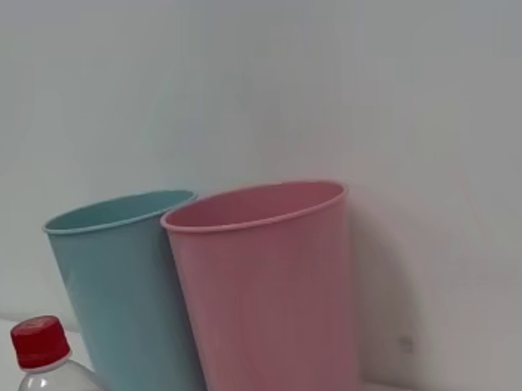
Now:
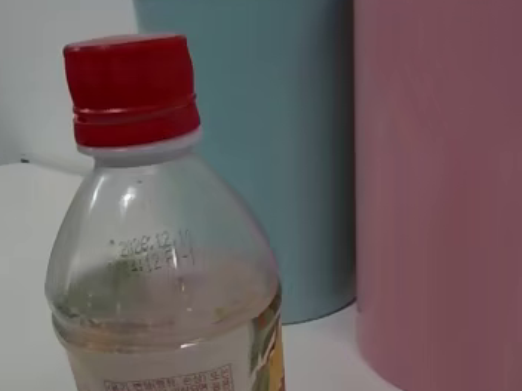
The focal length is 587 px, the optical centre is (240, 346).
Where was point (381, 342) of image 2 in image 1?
out of view
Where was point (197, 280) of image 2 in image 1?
out of view
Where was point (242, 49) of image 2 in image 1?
[114, 264]
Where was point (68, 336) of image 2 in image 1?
out of view
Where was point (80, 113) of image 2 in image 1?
[19, 356]
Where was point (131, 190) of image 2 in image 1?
[43, 381]
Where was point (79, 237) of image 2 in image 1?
out of view
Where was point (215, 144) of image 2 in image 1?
[108, 316]
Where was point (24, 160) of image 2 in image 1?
out of view
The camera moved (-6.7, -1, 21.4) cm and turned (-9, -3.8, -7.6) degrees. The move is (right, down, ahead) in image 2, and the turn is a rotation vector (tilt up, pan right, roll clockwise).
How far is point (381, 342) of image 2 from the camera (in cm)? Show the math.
Match in image 1: out of view, so can't triangulate
Depth by eye ≈ 35.6 cm
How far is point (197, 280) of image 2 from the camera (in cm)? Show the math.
Match in image 1: out of view, so can't triangulate
Depth by eye ≈ 14.7 cm
